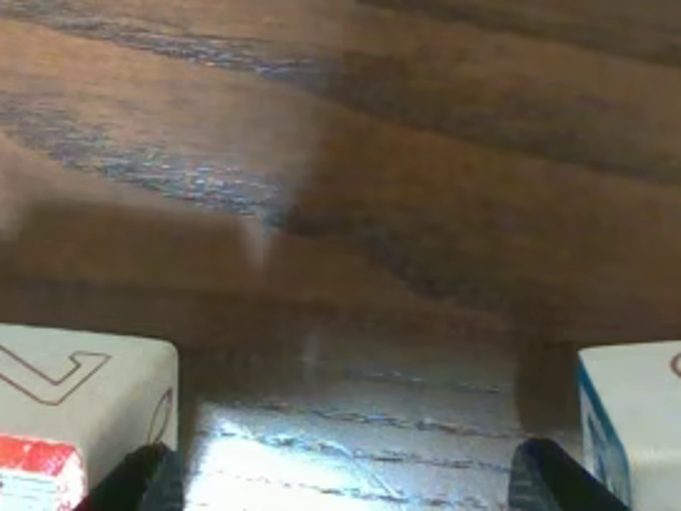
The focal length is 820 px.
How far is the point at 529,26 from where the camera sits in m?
0.095

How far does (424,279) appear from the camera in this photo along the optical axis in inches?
4.09

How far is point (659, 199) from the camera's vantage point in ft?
0.323

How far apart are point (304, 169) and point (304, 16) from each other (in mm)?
19

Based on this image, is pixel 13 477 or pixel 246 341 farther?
pixel 246 341

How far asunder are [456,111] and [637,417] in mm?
40

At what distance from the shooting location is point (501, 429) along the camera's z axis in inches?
4.23

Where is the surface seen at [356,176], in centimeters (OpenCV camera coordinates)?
(0.2, -1.0, 10.2)

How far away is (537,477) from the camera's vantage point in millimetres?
84

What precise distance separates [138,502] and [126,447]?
0.044 feet

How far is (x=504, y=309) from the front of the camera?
0.104 m

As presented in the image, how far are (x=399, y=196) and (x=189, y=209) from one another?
27 millimetres

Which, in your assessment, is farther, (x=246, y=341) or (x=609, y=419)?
(x=246, y=341)

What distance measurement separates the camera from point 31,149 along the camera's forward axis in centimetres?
10.6

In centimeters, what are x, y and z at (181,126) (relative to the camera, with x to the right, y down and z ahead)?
(-2.0, -1.6, 10.3)

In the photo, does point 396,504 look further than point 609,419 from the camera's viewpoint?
Yes

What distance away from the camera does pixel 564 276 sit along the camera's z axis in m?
0.102

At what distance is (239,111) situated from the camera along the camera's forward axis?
102mm

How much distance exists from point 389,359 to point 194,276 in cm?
2.8

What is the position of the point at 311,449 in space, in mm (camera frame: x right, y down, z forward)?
(-4, 26, 111)
